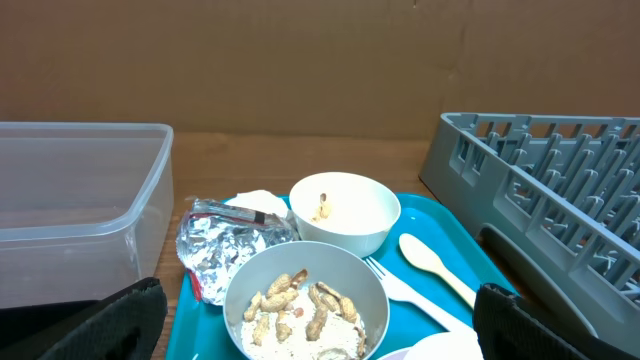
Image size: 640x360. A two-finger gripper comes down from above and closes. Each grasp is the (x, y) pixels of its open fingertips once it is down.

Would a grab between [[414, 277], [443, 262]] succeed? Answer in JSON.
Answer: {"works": true}

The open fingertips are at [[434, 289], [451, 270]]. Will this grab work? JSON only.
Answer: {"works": true}

